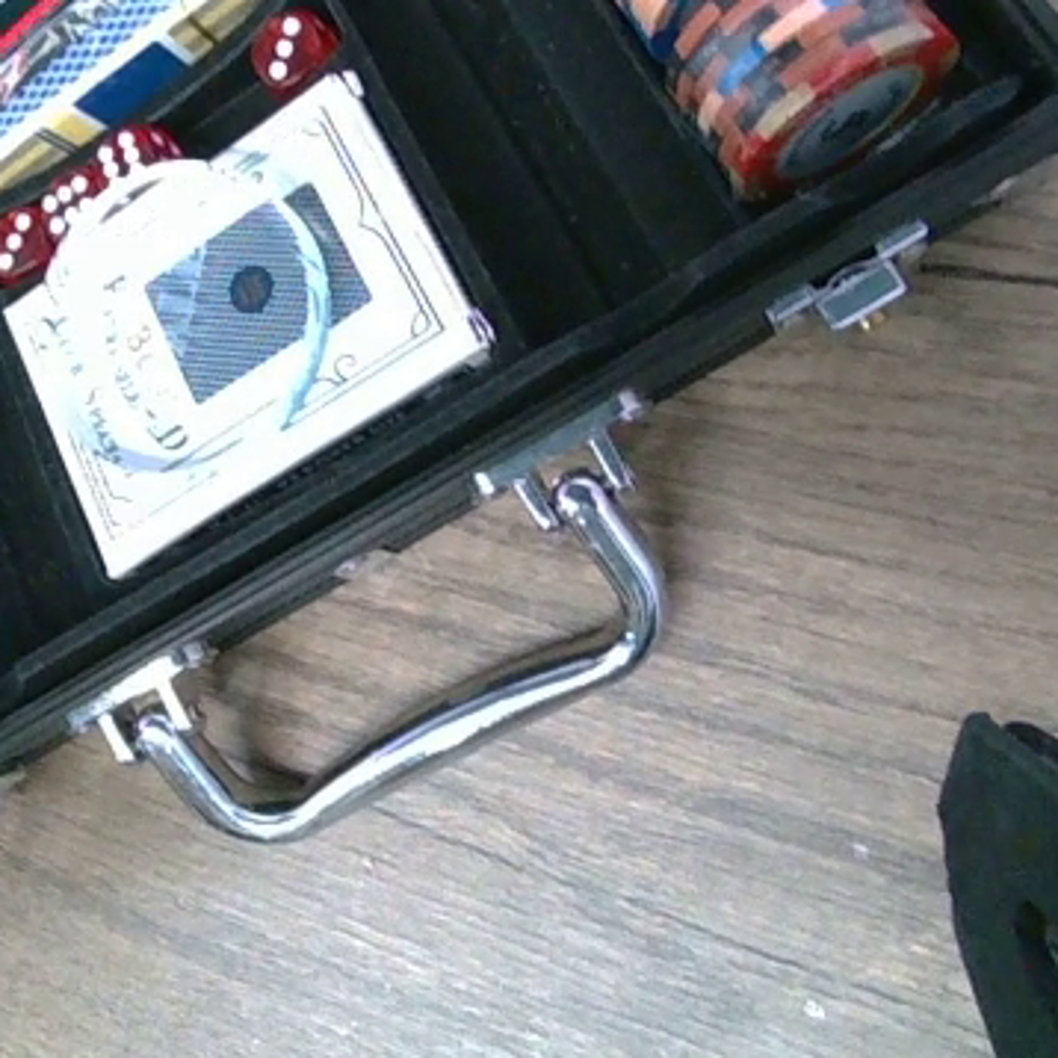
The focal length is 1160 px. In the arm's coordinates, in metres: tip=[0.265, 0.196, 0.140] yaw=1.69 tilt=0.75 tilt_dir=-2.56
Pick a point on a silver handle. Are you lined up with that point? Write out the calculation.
Silver handle: at (562, 672)
Where the gripper would land, going straight down: (676, 712)
Offset right in the picture ~ -0.018 m
Offset up in the picture ~ 0.006 m
Picture right, in the arm's axes = (cos(yaw), sin(yaw)) = (cos(1.69), sin(1.69)) = (-0.119, 0.993)
Picture up, in the arm's axes = (-sin(yaw), cos(yaw)) = (-0.993, -0.119)
Move = offset right * picture right + offset up * picture up = -0.018 * (-0.119, 0.993) + 0.006 * (-0.993, -0.119) = (-0.004, -0.019) m
New position = tip + move = (0.265, 0.196) + (-0.004, -0.019) = (0.261, 0.177) m
Distance to move = sqrt((-0.004)**2 + (-0.019)**2) = 0.019 m
Lined up (within 0.02 m)? 0.019 < 0.02, so yes
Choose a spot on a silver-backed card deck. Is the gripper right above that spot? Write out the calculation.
Silver-backed card deck: at (288, 297)
Where the gripper would land, going straight down: (676, 712)
Offset right in the picture ~ -0.064 m
Offset up in the picture ~ 0.075 m
Picture right, in the arm's axes = (cos(yaw), sin(yaw)) = (cos(1.69), sin(1.69)) = (-0.119, 0.993)
Picture up, in the arm's axes = (-sin(yaw), cos(yaw)) = (-0.993, -0.119)
Move = offset right * picture right + offset up * picture up = -0.064 * (-0.119, 0.993) + 0.075 * (-0.993, -0.119) = (-0.067, -0.072) m
New position = tip + move = (0.265, 0.196) + (-0.067, -0.072) = (0.198, 0.124) m
Distance to move = sqrt((-0.067)**2 + (-0.072)**2) = 0.098 m
Lined up (within 0.02 m)? 0.098 >= 0.02, so no
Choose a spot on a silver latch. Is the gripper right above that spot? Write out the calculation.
Silver latch: at (858, 297)
Where the gripper would land, going straight down: (676, 712)
Offset right in the picture ~ 0.036 m
Offset up in the picture ~ 0.065 m
Picture right, in the arm's axes = (cos(yaw), sin(yaw)) = (cos(1.69), sin(1.69)) = (-0.119, 0.993)
Picture up, in the arm's axes = (-sin(yaw), cos(yaw)) = (-0.993, -0.119)
Move = offset right * picture right + offset up * picture up = 0.036 * (-0.119, 0.993) + 0.065 * (-0.993, -0.119) = (-0.069, 0.028) m
New position = tip + move = (0.265, 0.196) + (-0.069, 0.028) = (0.196, 0.224) m
Distance to move = sqrt((-0.069)**2 + 0.028**2) = 0.074 m
Lined up (within 0.02 m)? 0.074 >= 0.02, so no
